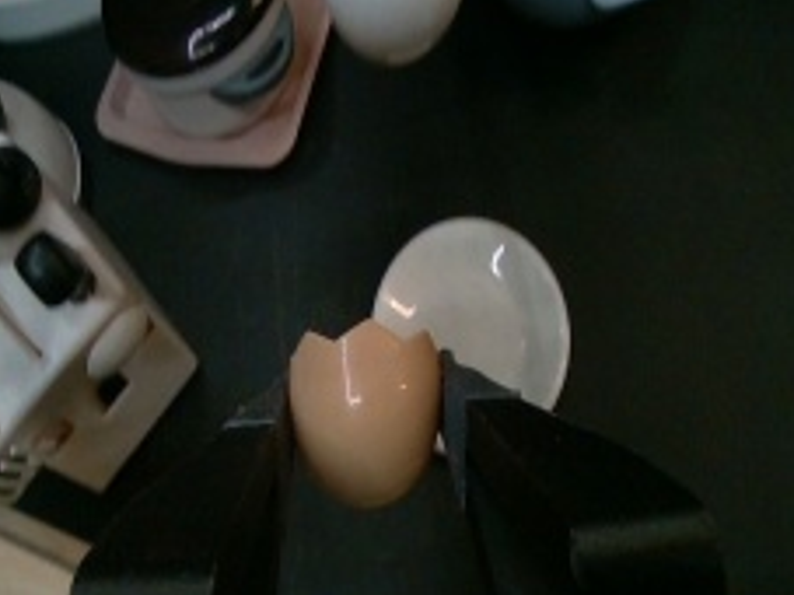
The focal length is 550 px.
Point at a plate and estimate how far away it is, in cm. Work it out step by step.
Position in the image: (480, 288)
Opposite edges: (401, 253), (569, 339)
Size in pixels = sqrt((569 - 401)^2 + (339 - 253)^2) = 189 px
True size: about 9.4 cm
Distance = focal length * true size / size in pixels = 550 * 9.4 / 189 = 27.4 cm
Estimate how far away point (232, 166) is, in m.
0.34
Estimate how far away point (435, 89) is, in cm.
34.7
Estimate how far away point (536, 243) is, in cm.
30.2
